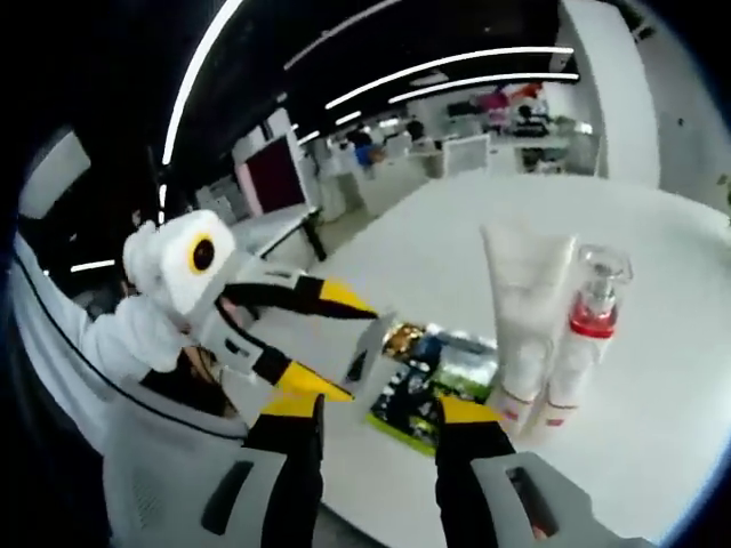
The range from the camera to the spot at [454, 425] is 7 centimeters.
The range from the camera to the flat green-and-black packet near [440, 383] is 25 centimeters.
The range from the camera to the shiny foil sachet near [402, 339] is 33 centimeters.
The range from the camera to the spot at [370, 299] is 44 centimeters.
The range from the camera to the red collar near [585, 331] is 11 centimeters.
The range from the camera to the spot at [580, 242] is 37 centimeters.
